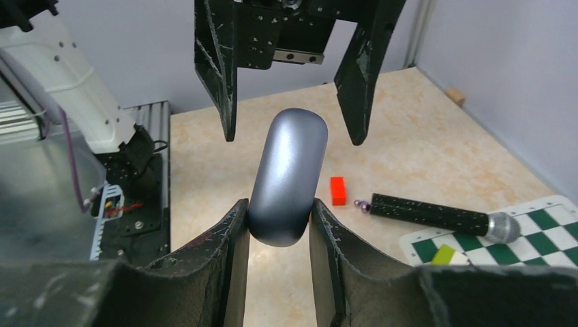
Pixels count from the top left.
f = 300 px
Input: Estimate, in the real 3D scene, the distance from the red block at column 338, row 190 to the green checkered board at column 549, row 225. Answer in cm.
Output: about 36.5 centimeters
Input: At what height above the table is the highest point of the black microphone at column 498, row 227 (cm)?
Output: about 5.1 centimeters
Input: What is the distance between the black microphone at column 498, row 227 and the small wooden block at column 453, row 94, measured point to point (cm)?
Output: about 42.7 centimeters
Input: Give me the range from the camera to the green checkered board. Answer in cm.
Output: about 50.2 centimeters
